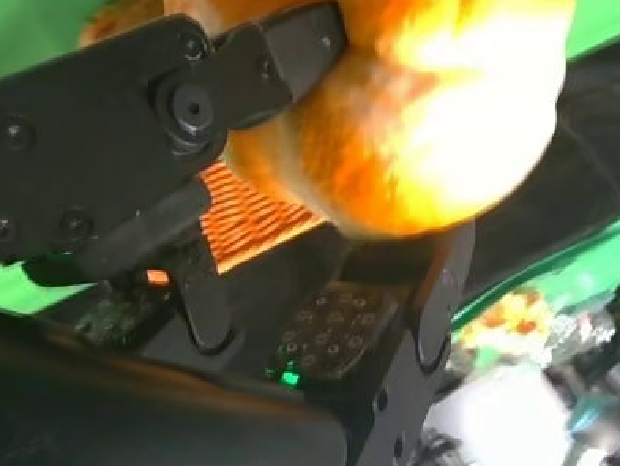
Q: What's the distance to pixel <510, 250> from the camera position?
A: 91.6 centimetres.
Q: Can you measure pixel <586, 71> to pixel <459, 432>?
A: 123.0 centimetres.
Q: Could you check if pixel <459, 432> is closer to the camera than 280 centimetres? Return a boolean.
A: True
